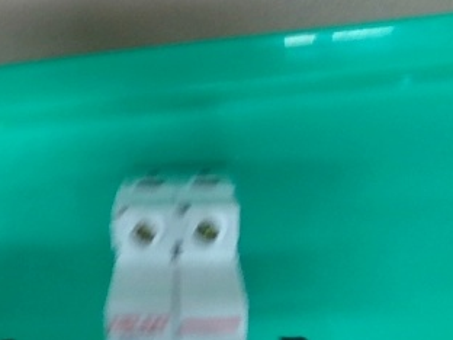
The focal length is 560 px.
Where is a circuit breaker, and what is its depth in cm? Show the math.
Location: (176, 311)
Edges: (105, 321), (247, 321)
Span in the image = 247 − 105 = 142 px
True span ≈ 3.6 cm
Depth = focal length × true span / span in the image = 560 × 3.6 / 142 = 14.2 cm
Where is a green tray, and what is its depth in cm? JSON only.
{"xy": [442, 180], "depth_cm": 19.8}
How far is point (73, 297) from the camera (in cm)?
21.3
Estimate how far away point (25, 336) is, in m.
0.218
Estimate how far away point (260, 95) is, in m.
0.188
